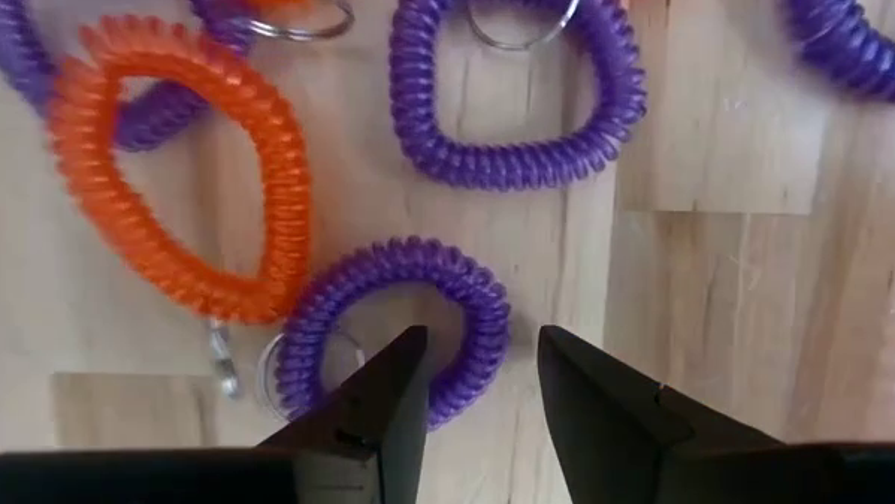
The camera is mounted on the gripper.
forward distance from the gripper tips along the approach axis to the orange keychain @ [183, 186] (m) = 0.011
Up or down in image to aim the gripper at the orange keychain @ [183, 186] = up
planar gripper move to the small purple keychain @ [350, 296] (m; use signs: + is right and down) = -0.031, -0.012
